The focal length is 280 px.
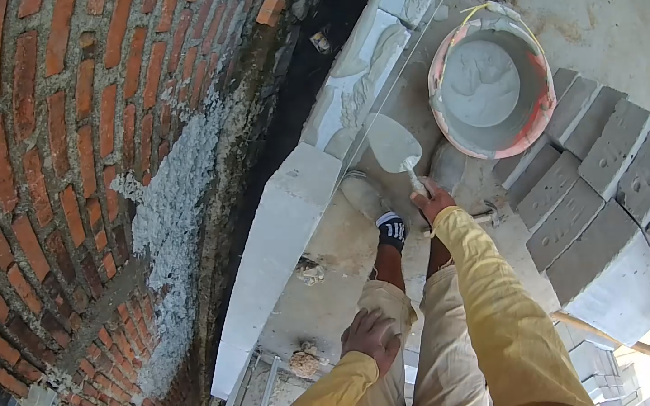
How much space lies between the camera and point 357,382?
40.6 cm

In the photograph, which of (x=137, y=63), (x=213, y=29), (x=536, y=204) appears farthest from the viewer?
(x=213, y=29)

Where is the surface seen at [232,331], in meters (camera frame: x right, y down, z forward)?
(-0.262, 0.352, 0.680)

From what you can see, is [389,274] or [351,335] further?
[389,274]

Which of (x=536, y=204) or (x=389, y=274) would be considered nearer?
(x=536, y=204)

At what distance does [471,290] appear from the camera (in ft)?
1.15

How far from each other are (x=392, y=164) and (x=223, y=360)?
2.774 feet

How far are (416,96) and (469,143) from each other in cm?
21.1

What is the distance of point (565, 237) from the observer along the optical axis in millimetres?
372

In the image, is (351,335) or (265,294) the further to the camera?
(265,294)

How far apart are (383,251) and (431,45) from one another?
55.9cm

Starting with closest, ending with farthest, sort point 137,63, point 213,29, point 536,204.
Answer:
point 137,63, point 536,204, point 213,29

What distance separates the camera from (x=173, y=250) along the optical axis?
1044 millimetres

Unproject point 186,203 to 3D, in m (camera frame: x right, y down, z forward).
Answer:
(-0.543, -0.003, 0.997)

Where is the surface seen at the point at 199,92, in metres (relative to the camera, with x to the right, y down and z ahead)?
(-0.388, -0.340, 0.744)

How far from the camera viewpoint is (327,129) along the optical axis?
1.815ft

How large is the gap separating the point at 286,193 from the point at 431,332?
0.40m

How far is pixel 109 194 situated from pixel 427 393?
819 mm

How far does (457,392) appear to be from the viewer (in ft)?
1.25

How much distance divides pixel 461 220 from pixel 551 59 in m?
0.58

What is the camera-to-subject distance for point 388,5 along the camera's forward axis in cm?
40.1

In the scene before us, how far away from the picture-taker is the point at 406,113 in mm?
679

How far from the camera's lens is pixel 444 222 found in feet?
1.55
